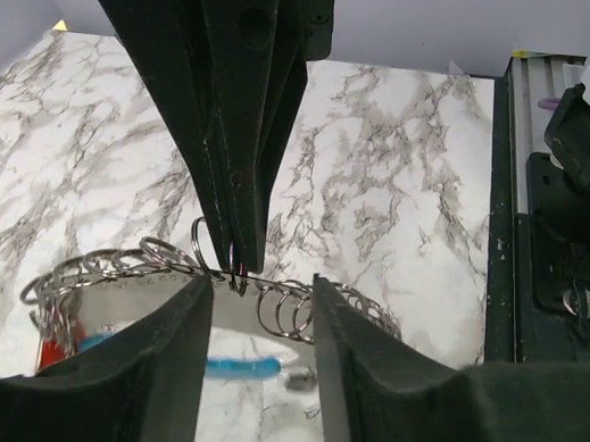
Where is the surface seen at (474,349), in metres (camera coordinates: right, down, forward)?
(0.148, 0.106, 0.368)

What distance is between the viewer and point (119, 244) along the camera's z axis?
0.448 m

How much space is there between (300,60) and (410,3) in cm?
53.4

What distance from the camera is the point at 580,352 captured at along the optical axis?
36.3cm

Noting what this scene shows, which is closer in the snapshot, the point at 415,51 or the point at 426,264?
the point at 426,264

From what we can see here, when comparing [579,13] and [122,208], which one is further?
[579,13]

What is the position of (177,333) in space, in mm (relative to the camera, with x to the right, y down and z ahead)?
(-25, 24, 95)

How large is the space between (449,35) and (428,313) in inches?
16.94

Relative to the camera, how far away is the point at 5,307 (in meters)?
0.405

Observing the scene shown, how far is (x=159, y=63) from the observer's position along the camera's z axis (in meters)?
0.111

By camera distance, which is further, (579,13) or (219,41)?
(579,13)

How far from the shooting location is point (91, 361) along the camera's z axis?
0.252 ft

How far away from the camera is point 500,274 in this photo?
418mm

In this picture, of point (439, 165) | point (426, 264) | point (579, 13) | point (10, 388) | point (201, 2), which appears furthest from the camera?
point (579, 13)

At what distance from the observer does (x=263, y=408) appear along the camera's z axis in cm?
34.1

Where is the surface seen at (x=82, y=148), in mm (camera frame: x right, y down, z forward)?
(-265, -91, 547)

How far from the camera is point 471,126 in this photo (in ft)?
1.791

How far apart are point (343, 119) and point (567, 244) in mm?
283

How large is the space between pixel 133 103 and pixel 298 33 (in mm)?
518

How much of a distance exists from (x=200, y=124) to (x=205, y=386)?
0.287 m

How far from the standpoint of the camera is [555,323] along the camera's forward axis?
0.381m

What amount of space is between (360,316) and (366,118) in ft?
1.591

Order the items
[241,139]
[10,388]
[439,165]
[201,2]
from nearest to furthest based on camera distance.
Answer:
[10,388], [201,2], [241,139], [439,165]
